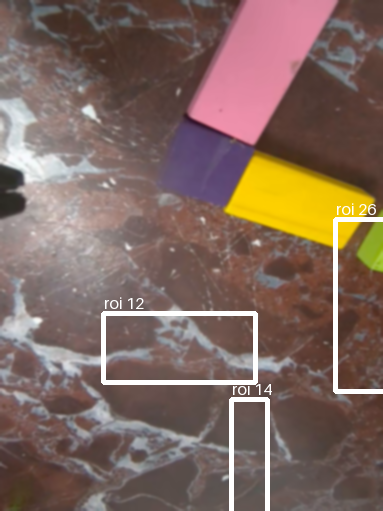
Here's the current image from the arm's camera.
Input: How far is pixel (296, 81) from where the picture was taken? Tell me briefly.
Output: Judging by eye, pixel (296, 81) is 13.2 cm from the camera.
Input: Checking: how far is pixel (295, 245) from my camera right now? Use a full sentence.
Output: In this image, the depth of pixel (295, 245) is roughly 17.8 cm.
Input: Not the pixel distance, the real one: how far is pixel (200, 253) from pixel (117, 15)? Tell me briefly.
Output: The Euclidean distance from pixel (200, 253) to pixel (117, 15) measures 11.4 cm.
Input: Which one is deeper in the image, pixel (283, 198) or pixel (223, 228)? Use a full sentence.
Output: Comparing pixel (283, 198) and pixel (223, 228), the more distant object is pixel (223, 228).
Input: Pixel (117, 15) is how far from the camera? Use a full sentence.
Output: From where the picture was taken, pixel (117, 15) is about 11.5 cm away.
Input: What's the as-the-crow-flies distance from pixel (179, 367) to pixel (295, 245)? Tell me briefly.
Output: The Euclidean distance from pixel (179, 367) to pixel (295, 245) measures 10.2 cm.
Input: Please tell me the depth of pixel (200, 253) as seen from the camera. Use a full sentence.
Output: The distance from the camera to pixel (200, 253) comes out to 17.7 cm.
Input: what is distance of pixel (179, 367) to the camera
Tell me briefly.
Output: The camera sees pixel (179, 367) at a depth of 22.0 cm.
